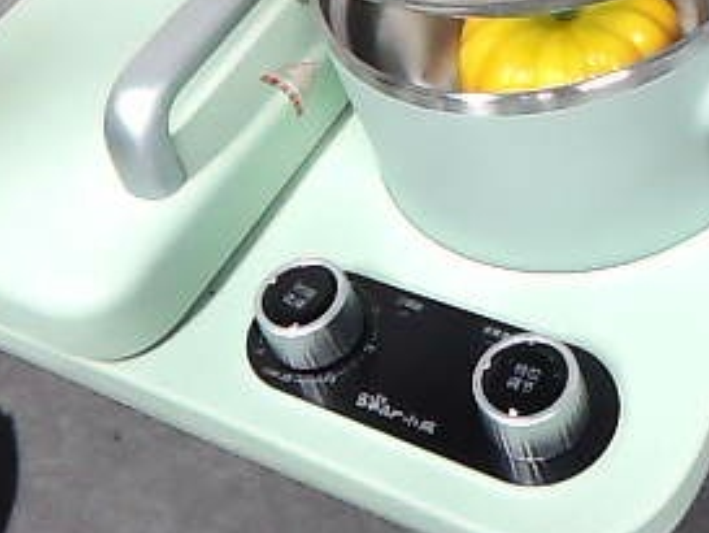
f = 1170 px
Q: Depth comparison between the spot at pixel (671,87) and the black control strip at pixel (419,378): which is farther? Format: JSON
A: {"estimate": "black control strip at pixel (419,378)"}
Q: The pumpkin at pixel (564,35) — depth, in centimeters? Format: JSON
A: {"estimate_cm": 39}
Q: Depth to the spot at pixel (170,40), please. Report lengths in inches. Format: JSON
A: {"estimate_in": 16}
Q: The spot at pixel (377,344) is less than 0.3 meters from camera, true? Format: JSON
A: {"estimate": false}
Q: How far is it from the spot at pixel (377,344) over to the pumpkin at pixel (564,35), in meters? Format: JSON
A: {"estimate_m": 0.12}
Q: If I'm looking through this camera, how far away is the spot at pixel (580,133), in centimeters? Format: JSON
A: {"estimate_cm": 34}
